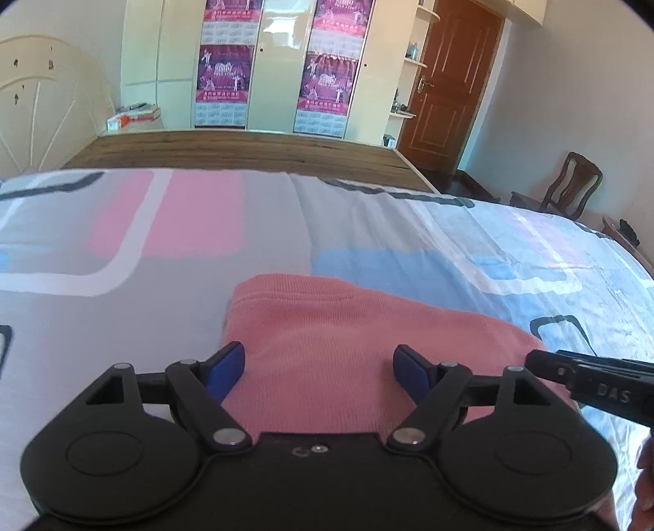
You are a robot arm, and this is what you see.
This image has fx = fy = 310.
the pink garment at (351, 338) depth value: 17 cm.
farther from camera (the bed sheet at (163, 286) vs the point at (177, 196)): The point at (177, 196).
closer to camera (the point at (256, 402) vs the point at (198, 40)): The point at (256, 402).
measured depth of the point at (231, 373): 13 cm.
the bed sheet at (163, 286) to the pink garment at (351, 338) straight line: 14 cm.
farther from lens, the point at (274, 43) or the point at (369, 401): The point at (274, 43).
